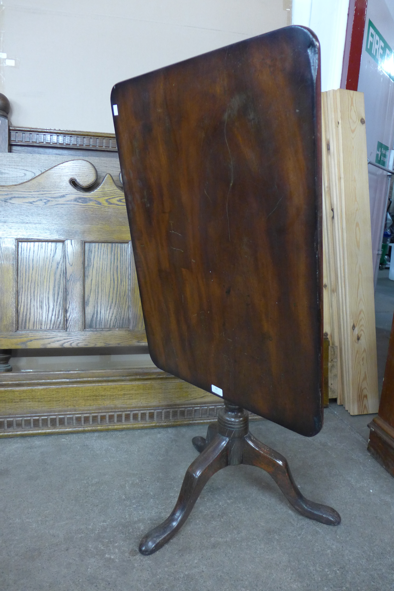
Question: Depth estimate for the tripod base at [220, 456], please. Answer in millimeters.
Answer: 1259

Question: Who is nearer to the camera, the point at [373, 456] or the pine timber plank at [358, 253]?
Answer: point at [373, 456]

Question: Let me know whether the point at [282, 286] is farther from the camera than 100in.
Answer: no

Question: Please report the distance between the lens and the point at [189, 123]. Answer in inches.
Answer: 41.7

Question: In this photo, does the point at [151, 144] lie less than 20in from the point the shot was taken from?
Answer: no

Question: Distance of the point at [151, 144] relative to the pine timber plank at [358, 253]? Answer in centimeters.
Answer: 91.2

